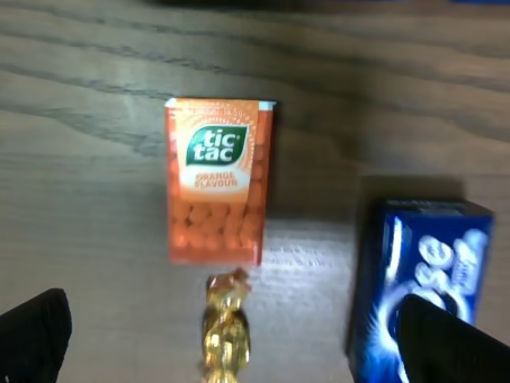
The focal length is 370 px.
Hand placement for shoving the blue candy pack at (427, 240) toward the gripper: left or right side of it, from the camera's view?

Right

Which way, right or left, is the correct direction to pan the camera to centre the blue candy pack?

Right

